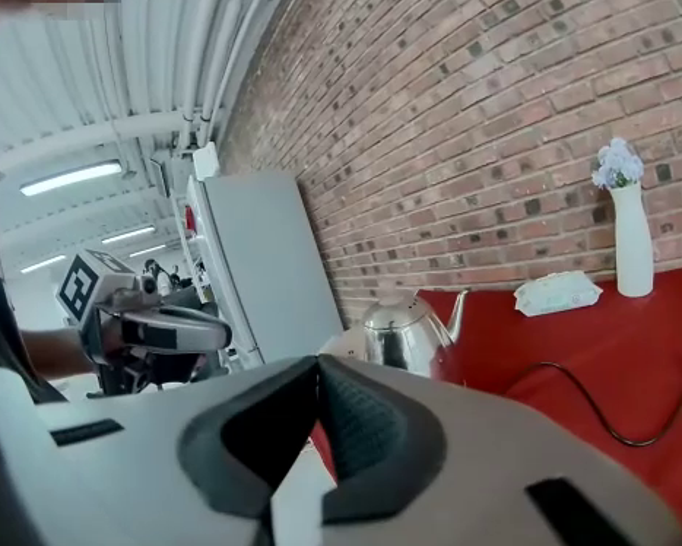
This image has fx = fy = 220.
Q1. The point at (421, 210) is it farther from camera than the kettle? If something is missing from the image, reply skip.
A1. Yes.

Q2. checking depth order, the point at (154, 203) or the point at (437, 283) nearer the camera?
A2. The point at (437, 283).

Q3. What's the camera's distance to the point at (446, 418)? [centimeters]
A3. 5.7cm.

